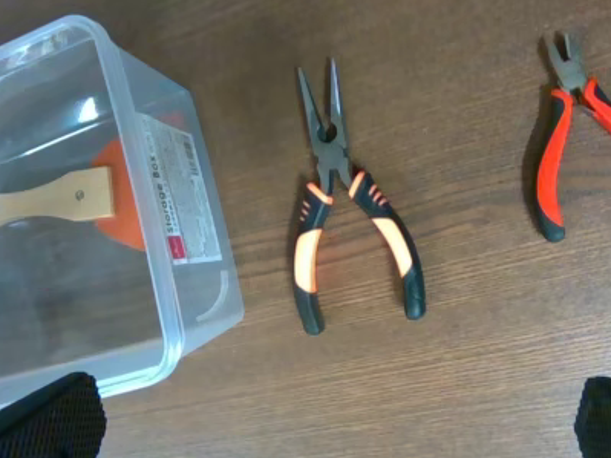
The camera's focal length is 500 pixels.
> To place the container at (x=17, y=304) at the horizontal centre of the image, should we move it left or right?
Right.
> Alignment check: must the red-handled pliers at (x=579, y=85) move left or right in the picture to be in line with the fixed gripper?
Left.
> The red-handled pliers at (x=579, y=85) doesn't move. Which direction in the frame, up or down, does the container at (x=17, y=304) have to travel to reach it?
Up.
